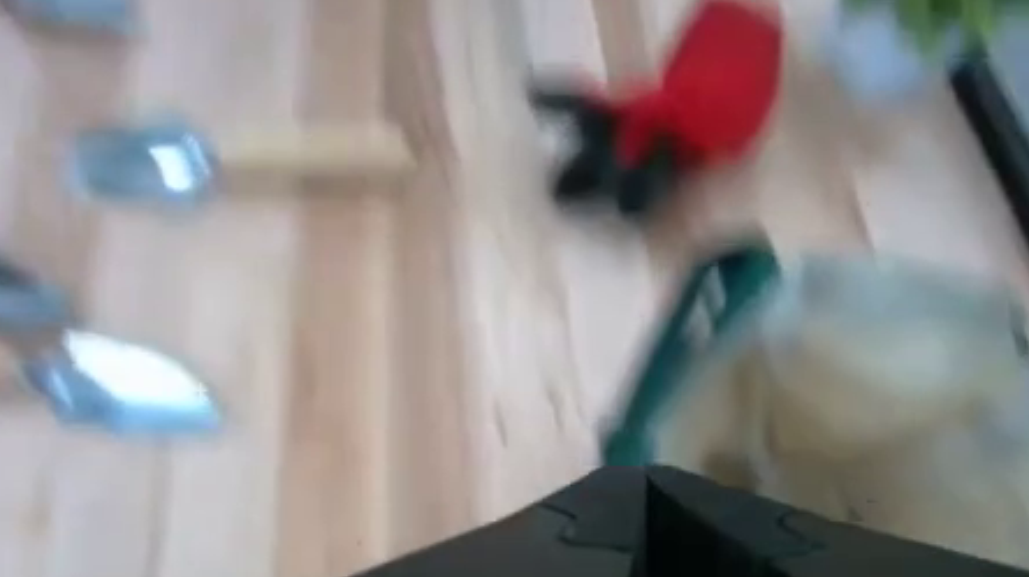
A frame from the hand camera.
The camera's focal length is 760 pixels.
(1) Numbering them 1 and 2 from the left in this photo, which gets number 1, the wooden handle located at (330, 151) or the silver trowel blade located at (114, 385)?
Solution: The silver trowel blade.
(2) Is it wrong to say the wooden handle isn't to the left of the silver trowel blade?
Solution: No.
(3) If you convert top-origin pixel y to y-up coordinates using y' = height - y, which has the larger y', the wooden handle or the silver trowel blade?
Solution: The wooden handle.
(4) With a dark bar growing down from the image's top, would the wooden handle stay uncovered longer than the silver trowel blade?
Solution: No.
